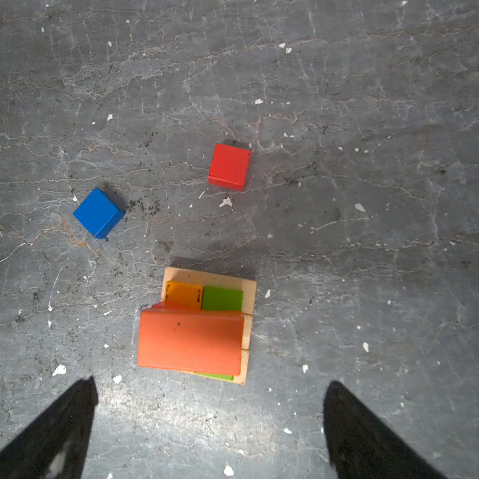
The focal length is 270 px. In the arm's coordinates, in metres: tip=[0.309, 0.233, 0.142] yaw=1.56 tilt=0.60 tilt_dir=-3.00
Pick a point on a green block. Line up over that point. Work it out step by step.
Green block: pixel (218, 300)
Spot straight below the gripper: (215, 350)
Gap right in the image: about -0.001 m
Gap up in the image: about 0.022 m
Image right, in the arm's axes = (cos(yaw), sin(yaw)) = (cos(1.56), sin(1.56)) = (0.011, 1.000)
Image up, in the arm's axes = (-sin(yaw), cos(yaw)) = (-1.000, 0.011)
Move = gap right * image right + gap up * image up = -0.001 * (0.011, 1.000) + 0.022 * (-1.000, 0.011) = (-0.022, -0.001) m
Target = tip + move = (0.309, 0.233) + (-0.022, -0.001) = (0.287, 0.232) m
Length of the move = sqrt((-0.022)^2 + (-0.001)^2) = 0.022 m
Lined up to begin with (within 0.02 m)? 0.022 >= 0.02, so no
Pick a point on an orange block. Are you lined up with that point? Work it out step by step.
Orange block: pixel (187, 340)
Spot straight below the gripper: (215, 350)
Gap right in the image: about -0.017 m
Gap up in the image: about 0.005 m
Image right, in the arm's axes = (cos(yaw), sin(yaw)) = (cos(1.56), sin(1.56)) = (0.011, 1.000)
Image up, in the arm's axes = (-sin(yaw), cos(yaw)) = (-1.000, 0.011)
Move = gap right * image right + gap up * image up = -0.017 * (0.011, 1.000) + 0.005 * (-1.000, 0.011) = (-0.005, -0.017) m
Target = tip + move = (0.309, 0.233) + (-0.005, -0.017) = (0.304, 0.216) m
Length of the move = sqrt((-0.005)^2 + (-0.017)^2) = 0.018 m
Lined up (within 0.02 m)? 0.018 < 0.02, so yes
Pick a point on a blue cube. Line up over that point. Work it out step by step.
Blue cube: pixel (96, 213)
Spot straight below the gripper: (215, 350)
Gap right in the image: about -0.104 m
Gap up in the image: about 0.088 m
Image right, in the arm's axes = (cos(yaw), sin(yaw)) = (cos(1.56), sin(1.56)) = (0.011, 1.000)
Image up, in the arm's axes = (-sin(yaw), cos(yaw)) = (-1.000, 0.011)
Move = gap right * image right + gap up * image up = -0.104 * (0.011, 1.000) + 0.088 * (-1.000, 0.011) = (-0.089, -0.103) m
Target = tip + move = (0.309, 0.233) + (-0.089, -0.103) = (0.220, 0.130) m
Length of the move = sqrt((-0.089)^2 + (-0.103)^2) = 0.136 m
Lined up to begin with (within 0.02 m)? 0.136 >= 0.02, so no
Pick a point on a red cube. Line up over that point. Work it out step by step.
Red cube: pixel (229, 165)
Spot straight below the gripper: (215, 350)
Gap right in the image: about 0.008 m
Gap up in the image: about 0.123 m
Image right, in the arm's axes = (cos(yaw), sin(yaw)) = (cos(1.56), sin(1.56)) = (0.011, 1.000)
Image up, in the arm's axes = (-sin(yaw), cos(yaw)) = (-1.000, 0.011)
Move = gap right * image right + gap up * image up = 0.008 * (0.011, 1.000) + 0.123 * (-1.000, 0.011) = (-0.123, 0.009) m
Target = tip + move = (0.309, 0.233) + (-0.123, 0.009) = (0.186, 0.242) m
Length of the move = sqrt((-0.123)^2 + 0.009^2) = 0.123 m
Lined up to begin with (within 0.02 m)? 0.123 >= 0.02, so no
